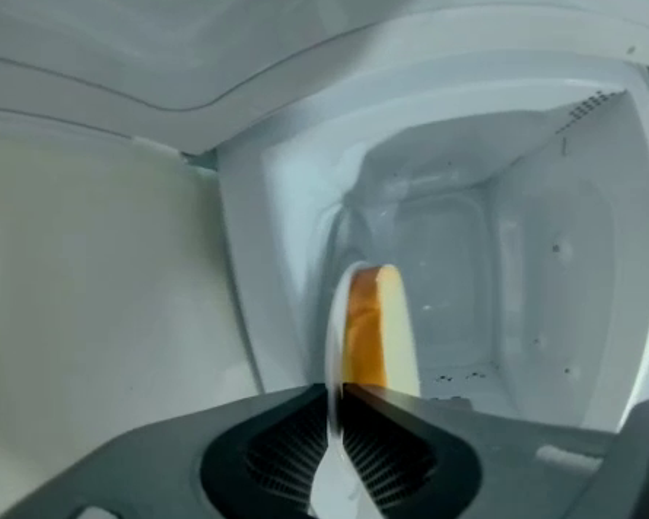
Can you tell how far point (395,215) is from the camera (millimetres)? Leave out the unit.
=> 318
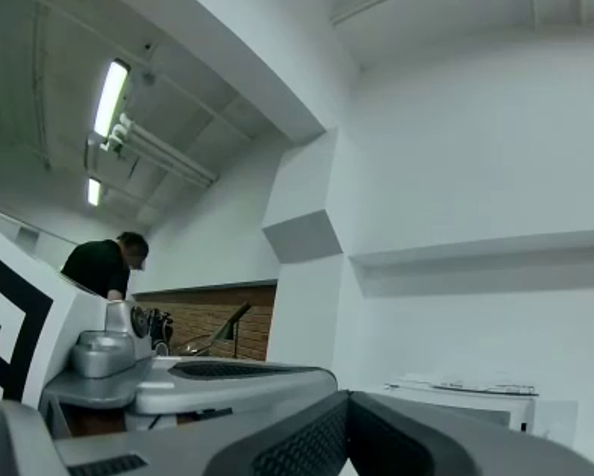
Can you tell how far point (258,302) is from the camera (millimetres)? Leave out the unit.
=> 1566
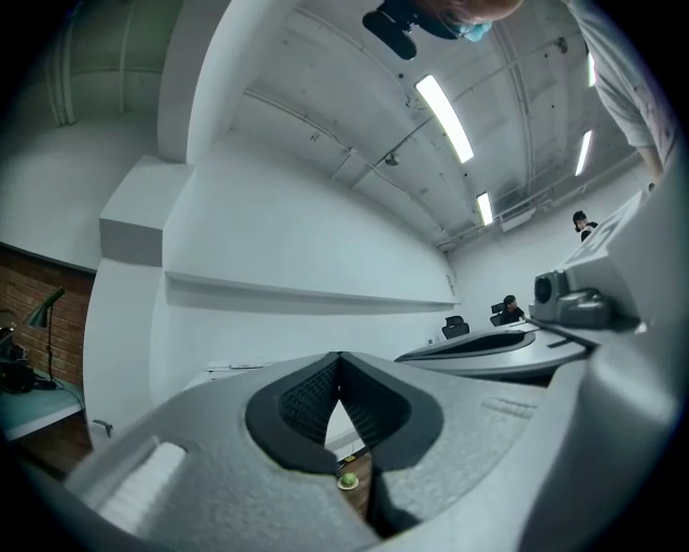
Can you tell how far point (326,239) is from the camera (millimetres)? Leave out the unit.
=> 1462
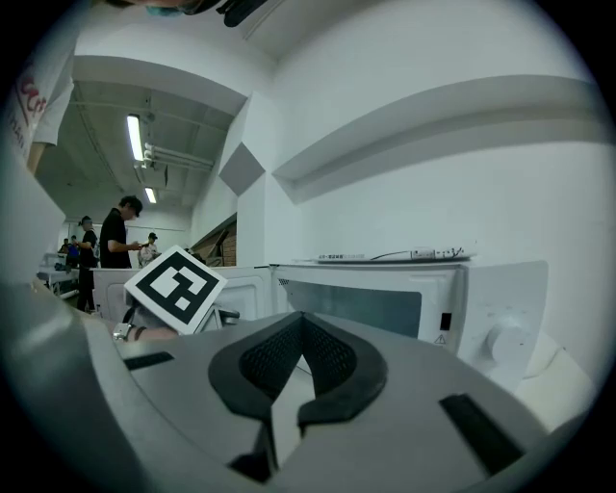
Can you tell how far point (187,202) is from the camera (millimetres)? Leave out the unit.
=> 4380
